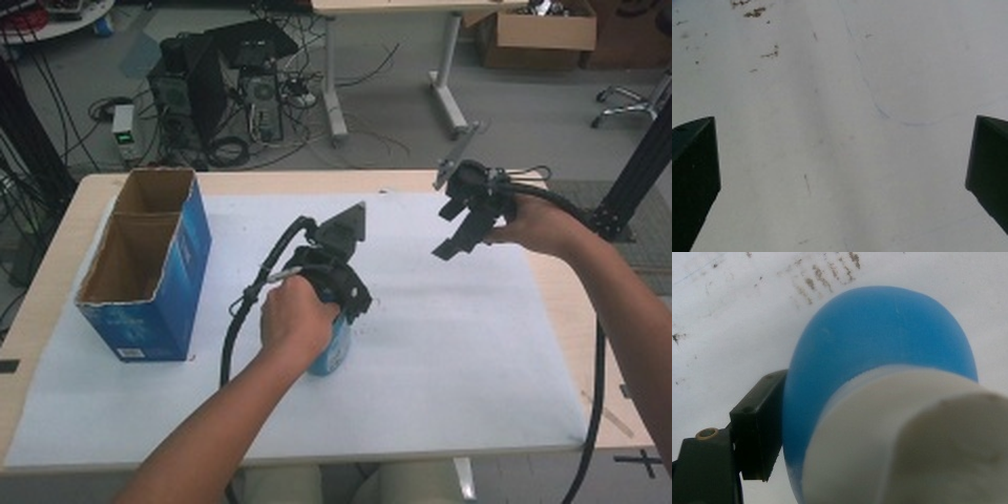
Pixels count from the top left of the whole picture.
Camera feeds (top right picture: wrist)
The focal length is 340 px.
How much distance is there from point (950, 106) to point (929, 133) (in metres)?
0.025

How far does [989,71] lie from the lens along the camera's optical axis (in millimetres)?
261

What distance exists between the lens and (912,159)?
0.250m

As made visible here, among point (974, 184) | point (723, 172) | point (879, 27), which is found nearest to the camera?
point (974, 184)

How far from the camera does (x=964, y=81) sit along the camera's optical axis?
259mm

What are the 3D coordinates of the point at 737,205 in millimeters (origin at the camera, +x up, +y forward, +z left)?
(-55, 235, 71)

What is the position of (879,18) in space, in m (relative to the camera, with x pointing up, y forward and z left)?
(0.080, 0.256, -0.029)

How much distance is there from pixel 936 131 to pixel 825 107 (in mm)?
81

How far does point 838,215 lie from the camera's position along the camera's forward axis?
24.1cm

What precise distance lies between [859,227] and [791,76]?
11.7cm

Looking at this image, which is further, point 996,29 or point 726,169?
point 996,29

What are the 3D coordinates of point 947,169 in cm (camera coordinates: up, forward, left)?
(-3.1, 25.2, -7.6)

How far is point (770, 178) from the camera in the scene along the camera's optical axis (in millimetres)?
238

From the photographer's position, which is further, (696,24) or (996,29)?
(996,29)

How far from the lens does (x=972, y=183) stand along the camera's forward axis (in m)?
0.105

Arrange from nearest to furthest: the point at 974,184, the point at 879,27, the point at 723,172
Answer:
1. the point at 974,184
2. the point at 723,172
3. the point at 879,27

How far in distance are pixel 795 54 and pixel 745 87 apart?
1.72 inches

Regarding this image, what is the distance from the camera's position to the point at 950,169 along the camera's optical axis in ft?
0.826

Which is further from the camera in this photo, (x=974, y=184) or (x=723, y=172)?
(x=723, y=172)

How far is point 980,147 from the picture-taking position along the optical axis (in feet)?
0.325

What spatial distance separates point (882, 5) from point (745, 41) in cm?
10.5

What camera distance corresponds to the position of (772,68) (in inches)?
9.64

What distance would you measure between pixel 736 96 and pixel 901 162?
0.127 meters
